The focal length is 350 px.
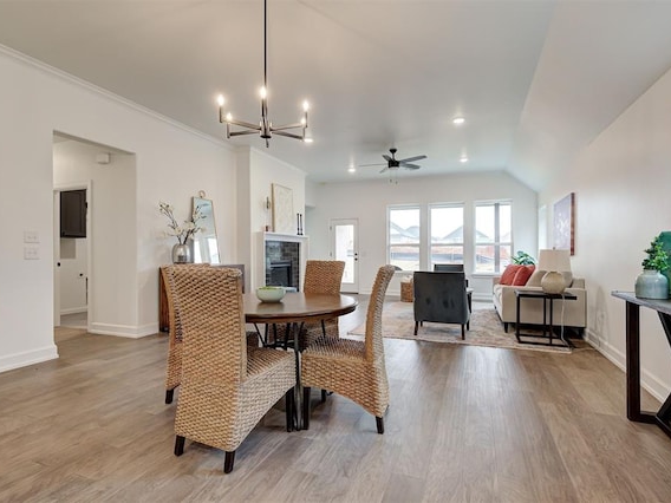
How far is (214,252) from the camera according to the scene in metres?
5.45

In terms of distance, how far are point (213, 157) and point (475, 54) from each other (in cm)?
403

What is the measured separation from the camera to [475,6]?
243 cm

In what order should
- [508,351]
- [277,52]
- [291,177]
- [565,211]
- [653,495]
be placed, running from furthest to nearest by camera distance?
1. [291,177]
2. [565,211]
3. [508,351]
4. [277,52]
5. [653,495]

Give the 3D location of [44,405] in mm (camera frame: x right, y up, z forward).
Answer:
(-1970, -1044, 2426)

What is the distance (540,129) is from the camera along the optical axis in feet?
14.6

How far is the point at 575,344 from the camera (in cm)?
389

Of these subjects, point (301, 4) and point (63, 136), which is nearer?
point (301, 4)

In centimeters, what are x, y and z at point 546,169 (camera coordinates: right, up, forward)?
(348, 136, 570)

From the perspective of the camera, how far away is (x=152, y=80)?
3658 mm

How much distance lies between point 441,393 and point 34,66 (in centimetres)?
462

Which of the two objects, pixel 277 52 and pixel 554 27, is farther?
pixel 277 52

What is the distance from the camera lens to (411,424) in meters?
2.11

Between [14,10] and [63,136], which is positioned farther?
[63,136]

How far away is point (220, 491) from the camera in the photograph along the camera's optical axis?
1.54 metres

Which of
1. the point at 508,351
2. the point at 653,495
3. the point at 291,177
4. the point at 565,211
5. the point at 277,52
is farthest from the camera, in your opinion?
the point at 291,177

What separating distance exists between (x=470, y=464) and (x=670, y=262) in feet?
5.35

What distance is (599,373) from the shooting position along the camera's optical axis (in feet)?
9.66

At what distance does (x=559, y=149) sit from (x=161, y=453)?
5.36m

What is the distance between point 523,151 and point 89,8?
5.74 metres

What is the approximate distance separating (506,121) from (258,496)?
494 centimetres

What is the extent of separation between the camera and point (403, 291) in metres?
7.03

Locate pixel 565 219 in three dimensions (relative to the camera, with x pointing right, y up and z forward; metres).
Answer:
(3.32, 0.47, 4.98)
